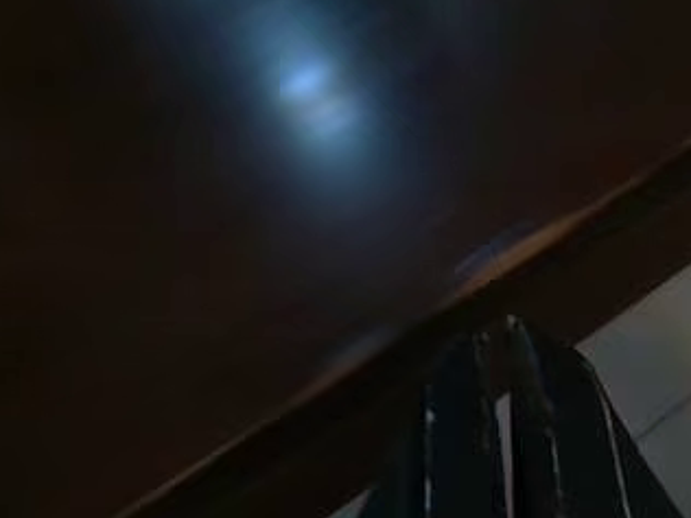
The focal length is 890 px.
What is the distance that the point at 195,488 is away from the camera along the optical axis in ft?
0.66

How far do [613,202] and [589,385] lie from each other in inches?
5.45

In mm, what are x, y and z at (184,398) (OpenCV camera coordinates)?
(-37, 33, 211)

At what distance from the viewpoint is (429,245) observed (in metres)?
0.22

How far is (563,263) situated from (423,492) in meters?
0.15

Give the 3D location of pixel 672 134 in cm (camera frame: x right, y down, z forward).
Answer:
(8.5, -3.2, 22.1)

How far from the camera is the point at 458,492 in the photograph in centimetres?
7.7

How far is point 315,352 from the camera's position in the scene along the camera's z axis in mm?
209

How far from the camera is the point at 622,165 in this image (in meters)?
0.22

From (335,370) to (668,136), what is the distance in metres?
0.10

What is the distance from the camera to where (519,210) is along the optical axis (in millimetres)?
218

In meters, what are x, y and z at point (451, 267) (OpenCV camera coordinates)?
(0.026, 0.002, 0.213)

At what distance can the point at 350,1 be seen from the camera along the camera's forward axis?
30.8cm

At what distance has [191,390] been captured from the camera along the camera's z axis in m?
0.21

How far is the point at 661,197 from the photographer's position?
0.22 m
